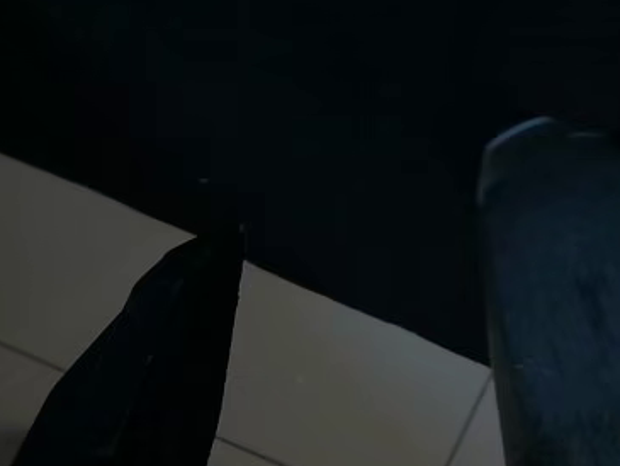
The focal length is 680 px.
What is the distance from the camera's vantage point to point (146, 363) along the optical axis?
3.08 inches

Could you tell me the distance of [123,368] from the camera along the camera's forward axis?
0.078 meters

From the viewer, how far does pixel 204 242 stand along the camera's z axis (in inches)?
3.91

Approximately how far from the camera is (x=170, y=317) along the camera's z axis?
0.084 meters

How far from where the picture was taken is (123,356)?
0.260 feet

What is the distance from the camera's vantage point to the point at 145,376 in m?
0.077

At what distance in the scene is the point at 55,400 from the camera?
0.077 m

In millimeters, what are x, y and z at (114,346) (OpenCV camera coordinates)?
(-22, 13, 81)

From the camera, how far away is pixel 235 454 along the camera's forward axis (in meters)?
0.702

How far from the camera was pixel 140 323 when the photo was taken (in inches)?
3.30
